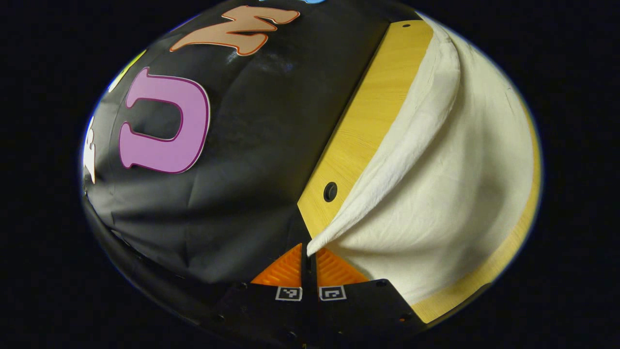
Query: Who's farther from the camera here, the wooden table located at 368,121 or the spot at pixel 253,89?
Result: The wooden table located at 368,121
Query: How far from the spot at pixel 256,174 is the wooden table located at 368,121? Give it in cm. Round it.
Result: 32 cm
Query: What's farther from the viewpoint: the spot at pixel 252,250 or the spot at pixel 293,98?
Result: The spot at pixel 252,250
